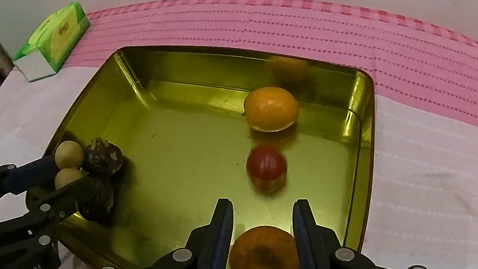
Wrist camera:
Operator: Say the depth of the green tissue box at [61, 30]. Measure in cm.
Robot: I'd estimate 28.7 cm.
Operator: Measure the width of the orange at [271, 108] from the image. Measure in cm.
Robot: Probably around 4.0 cm.
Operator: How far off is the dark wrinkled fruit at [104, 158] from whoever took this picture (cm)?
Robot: It's roughly 17.0 cm from the lens.
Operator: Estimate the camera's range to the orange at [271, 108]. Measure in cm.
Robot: The depth is 17.8 cm.
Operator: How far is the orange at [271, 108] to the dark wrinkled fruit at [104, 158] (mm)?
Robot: Roughly 135 mm in a straight line.
